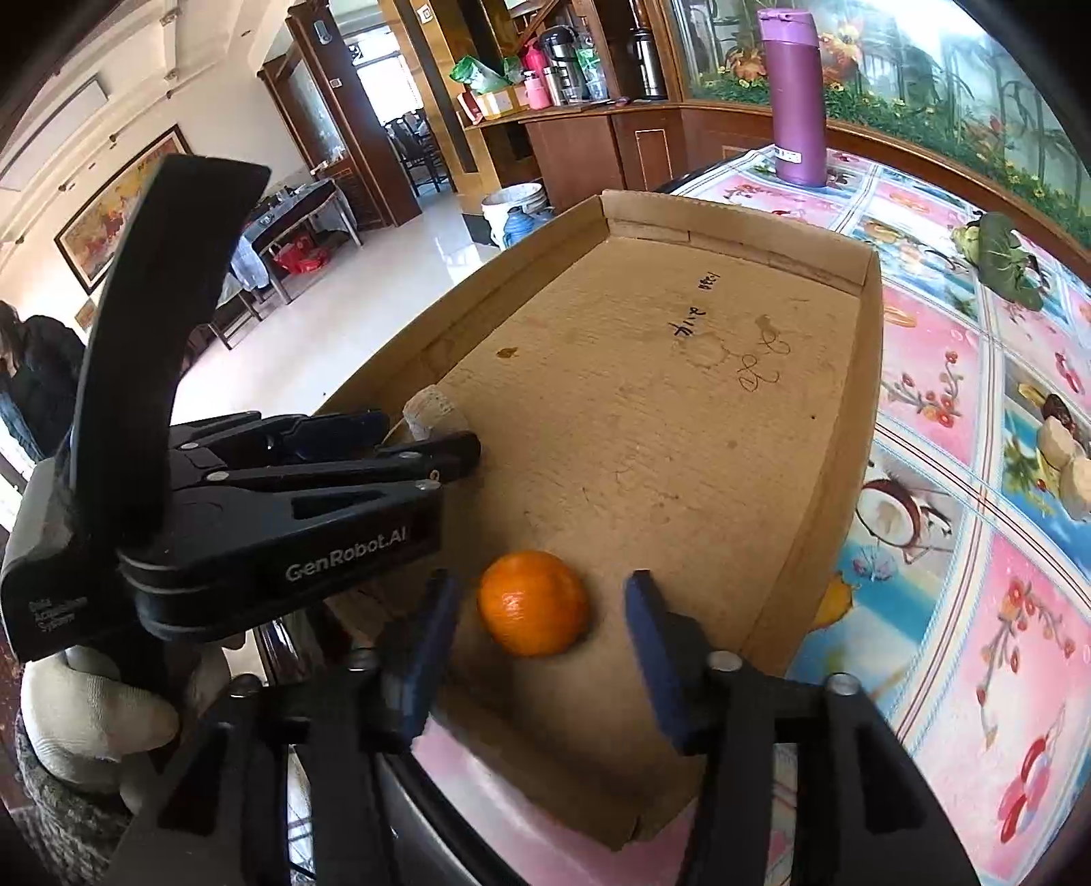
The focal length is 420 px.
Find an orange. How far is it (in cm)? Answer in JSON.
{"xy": [532, 601], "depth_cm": 11.7}
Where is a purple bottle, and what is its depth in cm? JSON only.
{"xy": [797, 164], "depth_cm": 29.4}
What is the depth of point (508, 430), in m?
0.191
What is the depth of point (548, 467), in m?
0.173
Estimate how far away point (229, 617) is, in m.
0.064
